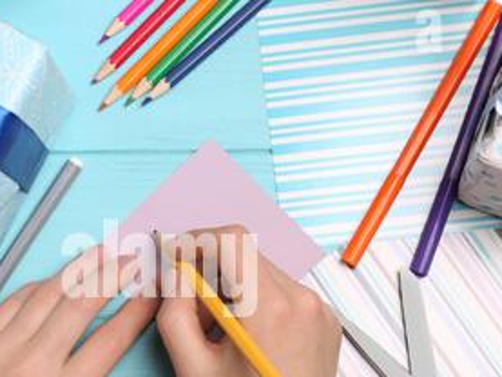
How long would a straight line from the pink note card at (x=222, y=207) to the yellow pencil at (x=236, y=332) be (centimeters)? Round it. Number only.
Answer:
11
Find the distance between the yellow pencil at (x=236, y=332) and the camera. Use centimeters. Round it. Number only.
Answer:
63
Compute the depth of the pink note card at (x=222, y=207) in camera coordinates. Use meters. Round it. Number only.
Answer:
0.72
